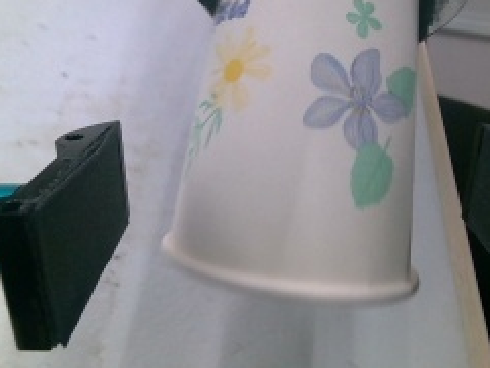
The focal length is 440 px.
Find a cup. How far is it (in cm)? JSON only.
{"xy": [303, 102], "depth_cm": 9.3}
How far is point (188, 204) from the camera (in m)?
0.099
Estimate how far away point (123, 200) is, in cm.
10.7
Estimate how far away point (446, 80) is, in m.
0.930
